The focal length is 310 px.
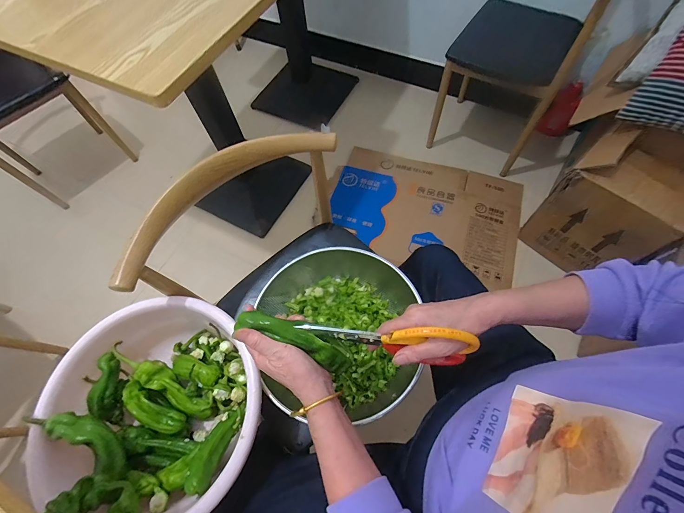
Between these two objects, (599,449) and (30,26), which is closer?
(599,449)

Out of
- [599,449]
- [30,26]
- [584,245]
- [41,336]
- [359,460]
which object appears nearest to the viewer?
[599,449]

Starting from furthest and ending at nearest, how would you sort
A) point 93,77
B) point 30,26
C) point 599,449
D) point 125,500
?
1. point 30,26
2. point 93,77
3. point 125,500
4. point 599,449

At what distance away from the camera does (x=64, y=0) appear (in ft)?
1.983

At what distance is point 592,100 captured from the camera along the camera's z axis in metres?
0.858

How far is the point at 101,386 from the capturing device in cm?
50.6

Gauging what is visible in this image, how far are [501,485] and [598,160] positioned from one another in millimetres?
815

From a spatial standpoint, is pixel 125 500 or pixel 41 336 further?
pixel 41 336

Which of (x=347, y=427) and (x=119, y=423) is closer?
(x=347, y=427)

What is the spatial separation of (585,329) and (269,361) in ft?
1.228

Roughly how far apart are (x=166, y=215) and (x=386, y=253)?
31.42 inches

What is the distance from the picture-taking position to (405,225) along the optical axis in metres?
1.181

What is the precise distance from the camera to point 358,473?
1.070ft

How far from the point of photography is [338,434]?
1.111 feet

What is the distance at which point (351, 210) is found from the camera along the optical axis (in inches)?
46.71

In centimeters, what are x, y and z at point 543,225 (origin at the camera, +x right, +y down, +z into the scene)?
(62.6, -9.6, 95.6)

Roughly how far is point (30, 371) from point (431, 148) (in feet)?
6.021

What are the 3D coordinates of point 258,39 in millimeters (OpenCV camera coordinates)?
(-455, -1184, 1682)

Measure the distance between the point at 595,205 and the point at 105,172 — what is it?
6.391 ft

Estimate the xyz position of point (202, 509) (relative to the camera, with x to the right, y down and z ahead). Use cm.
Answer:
(-18.6, 33.6, 41.0)

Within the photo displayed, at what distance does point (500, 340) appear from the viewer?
0.485m

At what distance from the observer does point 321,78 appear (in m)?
1.495

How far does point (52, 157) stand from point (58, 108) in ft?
0.706
